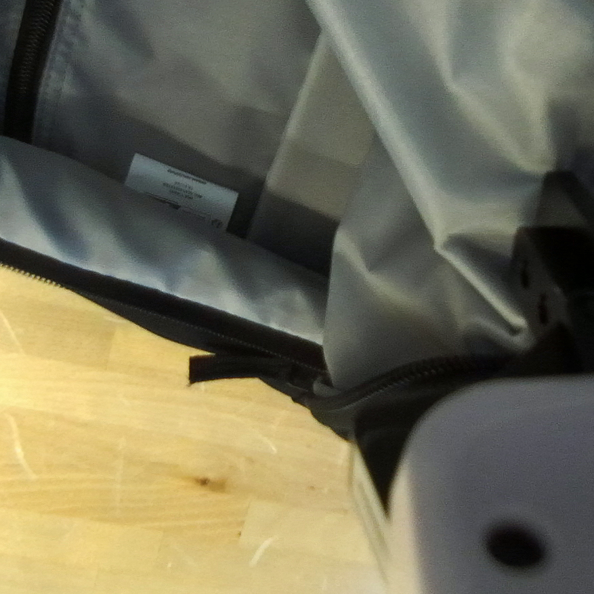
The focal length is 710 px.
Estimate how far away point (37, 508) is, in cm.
36.5
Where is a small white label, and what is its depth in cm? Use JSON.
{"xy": [180, 192], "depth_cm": 29.2}
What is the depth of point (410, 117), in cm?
16.3
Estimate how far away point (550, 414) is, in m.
0.076
